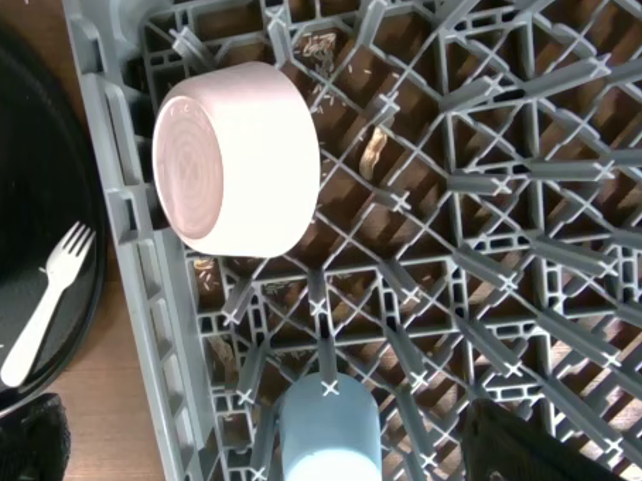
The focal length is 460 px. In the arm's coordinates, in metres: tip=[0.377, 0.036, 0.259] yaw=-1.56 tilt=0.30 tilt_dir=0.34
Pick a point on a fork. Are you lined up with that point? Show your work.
Fork: pixel (69, 252)
Spot straight below the gripper: (295, 248)
Gap right in the picture ≈ -0.180 m
Gap up in the picture ≈ -0.006 m
Picture right, in the arm's axes = (cos(yaw), sin(yaw)) = (cos(-1.56), sin(-1.56)) = (0.011, -1.000)
Picture up, in the arm's axes = (-sin(yaw), cos(yaw)) = (1.000, 0.011)
Move = gap right × picture right + gap up × picture up = -0.180 × (0.011, -1.000) + (-0.006) × (1.000, 0.011) = (-0.008, 0.180) m
Target = tip + move = (0.377, 0.036) + (-0.008, 0.180) = (0.369, 0.216) m
Distance to move = √((-0.008)² + 0.180²) = 0.180 m
Lined up (within 0.02 m)? 0.180 ≥ 0.02, so no
